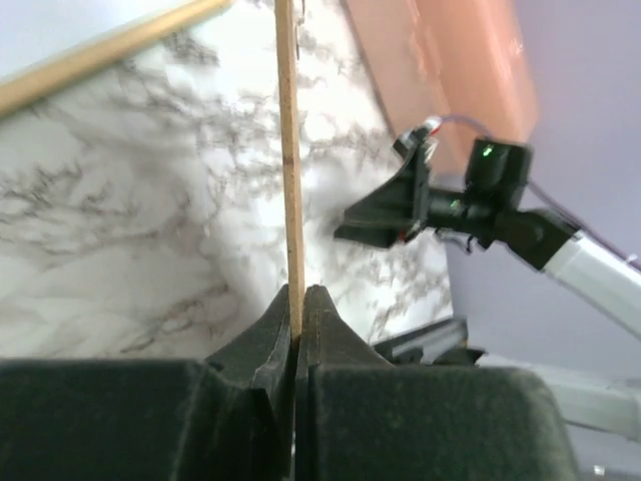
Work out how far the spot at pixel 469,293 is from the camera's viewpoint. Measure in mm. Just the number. 864
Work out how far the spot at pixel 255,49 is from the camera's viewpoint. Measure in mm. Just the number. 507
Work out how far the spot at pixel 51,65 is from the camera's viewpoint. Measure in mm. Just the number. 326
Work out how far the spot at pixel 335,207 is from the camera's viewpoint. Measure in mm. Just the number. 592
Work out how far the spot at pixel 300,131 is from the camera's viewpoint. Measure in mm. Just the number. 554
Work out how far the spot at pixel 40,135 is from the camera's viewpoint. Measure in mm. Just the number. 317
